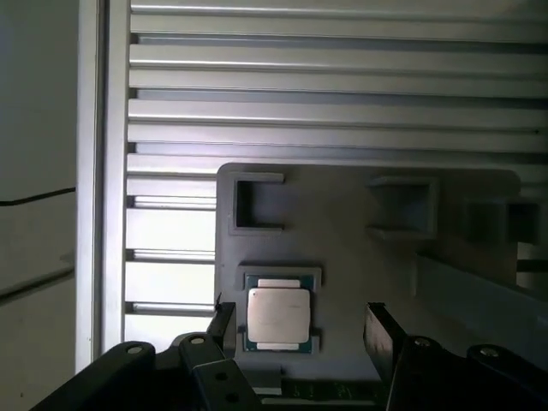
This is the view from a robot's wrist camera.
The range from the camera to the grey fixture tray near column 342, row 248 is 0.24 m.
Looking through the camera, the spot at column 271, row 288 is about 0.23 m away.
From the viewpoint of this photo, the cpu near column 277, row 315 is 0.23 m away.
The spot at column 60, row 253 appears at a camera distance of 1.10 m.
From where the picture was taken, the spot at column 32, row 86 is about 1.09 m away.
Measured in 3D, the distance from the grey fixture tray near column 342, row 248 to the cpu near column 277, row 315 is 0.07 m.
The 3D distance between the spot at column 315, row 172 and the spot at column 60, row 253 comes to 1.15 m.
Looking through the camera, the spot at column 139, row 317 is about 0.25 m away.
